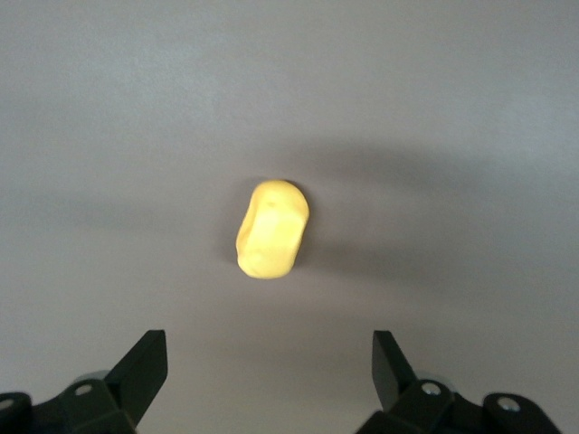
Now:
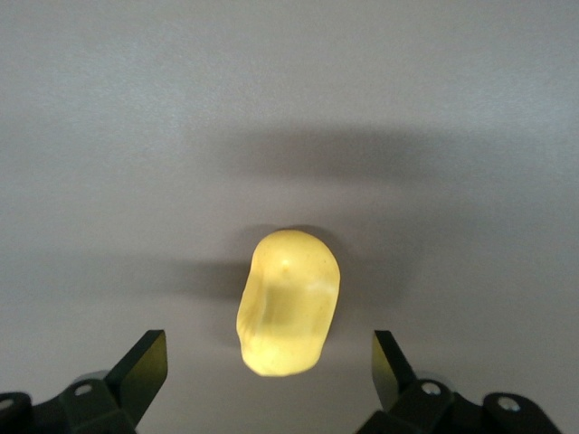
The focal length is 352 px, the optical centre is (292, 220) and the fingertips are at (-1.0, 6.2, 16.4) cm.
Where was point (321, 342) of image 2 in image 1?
[293, 253]
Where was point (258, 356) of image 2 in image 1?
[248, 259]
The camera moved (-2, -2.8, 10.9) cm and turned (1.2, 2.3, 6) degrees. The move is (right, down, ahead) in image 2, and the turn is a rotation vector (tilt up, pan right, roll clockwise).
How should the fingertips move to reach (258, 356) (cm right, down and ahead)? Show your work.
Same point in image 1: (248, 259)
Lens distortion: small
With the camera's turn undone = (248, 259) rotated by (-1.2, -2.3, -6) degrees = (238, 272)
Disparity in y = 272 − 356 = -84 px
Pixels from centre = 272 − 220 = 52 px
Depth = (focal length × move down − pixels from centre × move ahead) ÷ disparity = (352 × (-2.8) − 52 × 10.9) ÷ (-84) = (-985.6 − 566.8) ÷ (-84) = -1552.4 ÷ (-84) = 18.5 cm
Right of the camera = (x − centre x) × depth ÷ focal length = (258 − 292) × 18.5 ÷ 352 = -1.8 cm
Down from the camera = (y − centre y) × depth ÷ focal length = (356 − 220) × 18.5 ÷ 352 = 7.1 cm
Offset = (right, down, depth) − fingertips = (-1.8, 7.1, 18.5) − (-1.0, 6.2, 16.4) = (-0.8, 0.9, 2.1) cm
If I closed now, would that point be between the fingertips? no
